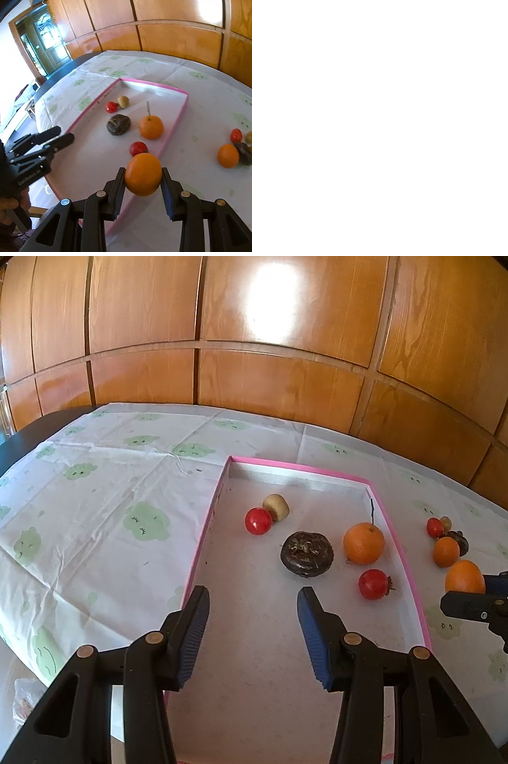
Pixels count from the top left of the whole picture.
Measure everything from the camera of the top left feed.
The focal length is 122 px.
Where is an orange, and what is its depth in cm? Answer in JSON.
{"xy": [142, 174], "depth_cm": 9.7}
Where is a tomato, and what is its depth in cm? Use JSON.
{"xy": [138, 148], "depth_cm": 18.2}
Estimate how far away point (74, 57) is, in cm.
101.5
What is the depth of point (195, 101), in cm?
25.2
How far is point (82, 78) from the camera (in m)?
0.42
